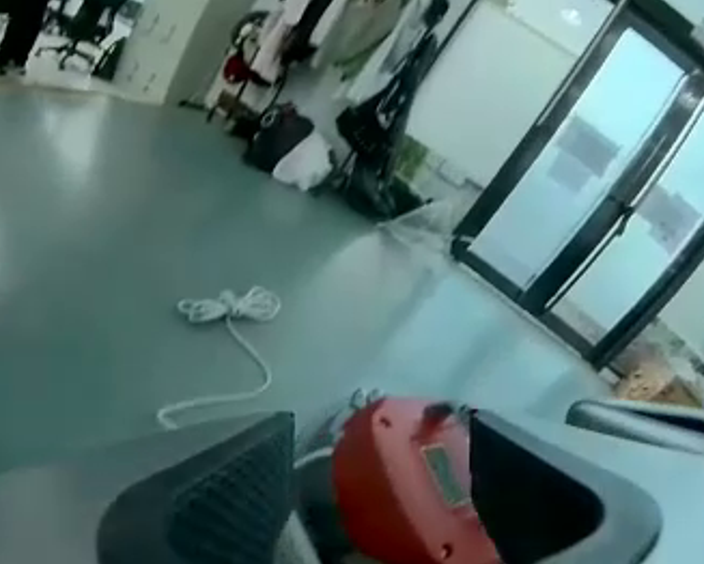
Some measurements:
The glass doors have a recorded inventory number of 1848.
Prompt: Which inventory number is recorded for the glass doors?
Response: The inventory number recorded for the glass doors is 1848.

Prompt: Let me know how far beyond the point @ (423, 498) point (429, 274) sits along the viewing direction. Measure in cm.
Response: Looks like 179.4 centimetres.

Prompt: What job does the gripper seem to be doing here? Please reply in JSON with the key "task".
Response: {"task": "reaching for or handling a red object between the gripper's jaws"}

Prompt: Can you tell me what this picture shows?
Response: A tilted view of a room with a shiny greenish floor, where a gripper is at a red object in the foreground, with a bundled white cord, hanging clothes, bags and glass doors beyond.

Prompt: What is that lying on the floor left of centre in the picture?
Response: A bundled white cord

